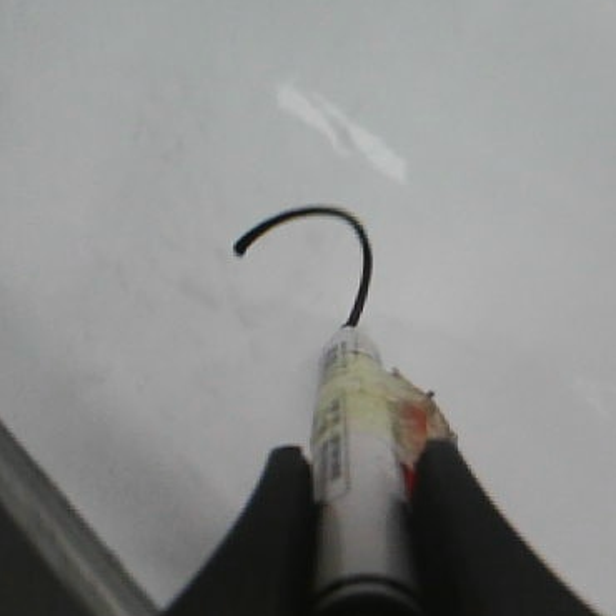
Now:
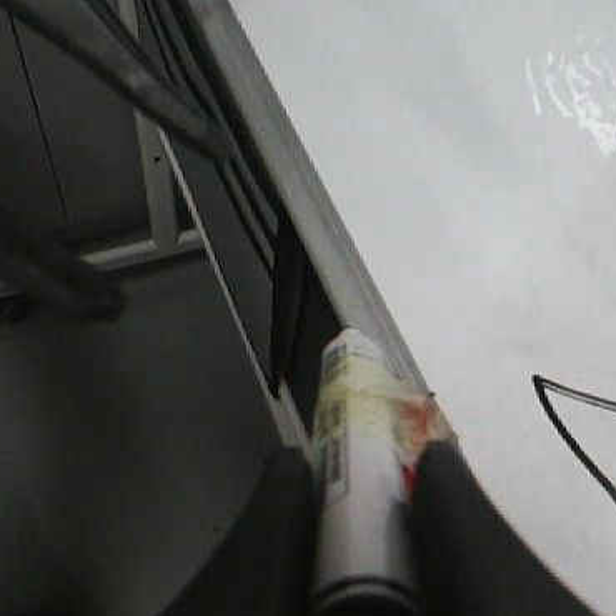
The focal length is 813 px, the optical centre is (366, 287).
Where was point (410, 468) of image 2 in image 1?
on the gripper
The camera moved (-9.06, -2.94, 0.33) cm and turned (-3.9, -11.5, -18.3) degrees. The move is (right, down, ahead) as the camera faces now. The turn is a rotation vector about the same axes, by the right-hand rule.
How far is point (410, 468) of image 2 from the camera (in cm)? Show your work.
In image 1: it moves with the camera, so can't triangulate
Depth: about 10.9 cm
